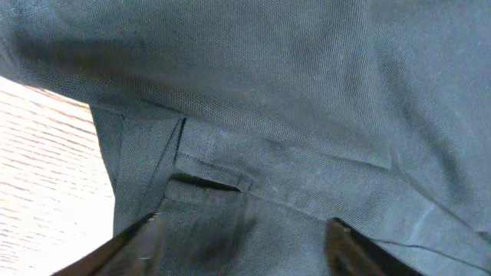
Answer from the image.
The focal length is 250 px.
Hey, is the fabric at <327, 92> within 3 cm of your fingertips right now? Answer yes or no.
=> no
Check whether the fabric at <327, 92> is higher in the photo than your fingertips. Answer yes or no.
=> yes
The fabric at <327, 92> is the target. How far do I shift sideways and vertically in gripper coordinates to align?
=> 4.5 cm to the right, then 3.6 cm up
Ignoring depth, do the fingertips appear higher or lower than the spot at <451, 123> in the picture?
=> lower
